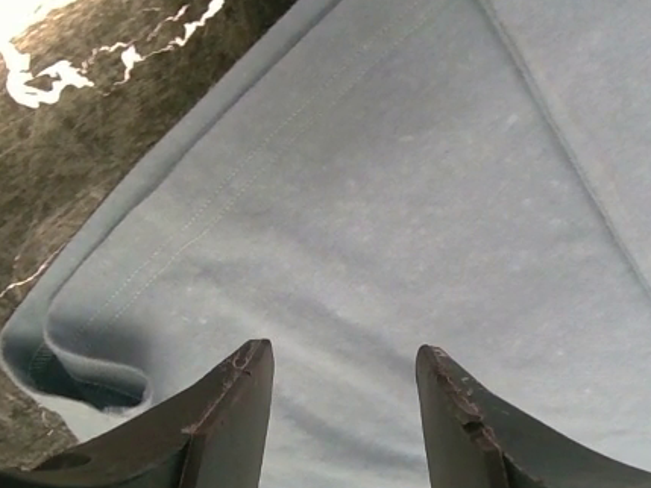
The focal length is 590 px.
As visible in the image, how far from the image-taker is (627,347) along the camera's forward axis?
0.28m

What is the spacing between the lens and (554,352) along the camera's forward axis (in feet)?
0.88

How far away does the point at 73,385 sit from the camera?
213 mm

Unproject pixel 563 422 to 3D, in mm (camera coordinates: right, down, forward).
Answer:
(120, 90, 286)

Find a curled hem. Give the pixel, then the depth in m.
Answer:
[76,364], 0.211 m

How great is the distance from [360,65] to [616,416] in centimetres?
22.1

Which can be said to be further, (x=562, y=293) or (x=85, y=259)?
(x=562, y=293)

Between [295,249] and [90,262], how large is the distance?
72 millimetres

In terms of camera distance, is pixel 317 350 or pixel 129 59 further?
pixel 317 350

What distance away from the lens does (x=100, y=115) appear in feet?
0.64

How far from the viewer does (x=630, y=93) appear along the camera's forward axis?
0.23 m

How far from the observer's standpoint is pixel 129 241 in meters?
0.21

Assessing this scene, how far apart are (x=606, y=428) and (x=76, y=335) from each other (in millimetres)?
256

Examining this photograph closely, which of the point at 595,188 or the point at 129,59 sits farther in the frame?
the point at 595,188

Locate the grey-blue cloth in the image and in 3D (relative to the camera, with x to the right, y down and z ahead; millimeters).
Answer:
(471, 188), at (56, -21, 229)

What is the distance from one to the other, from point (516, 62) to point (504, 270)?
83 millimetres

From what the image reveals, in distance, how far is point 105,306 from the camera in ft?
0.71

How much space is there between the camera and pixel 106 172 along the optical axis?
0.659 feet

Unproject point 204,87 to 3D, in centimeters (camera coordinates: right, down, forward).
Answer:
(-3.9, -5.1, 19.7)
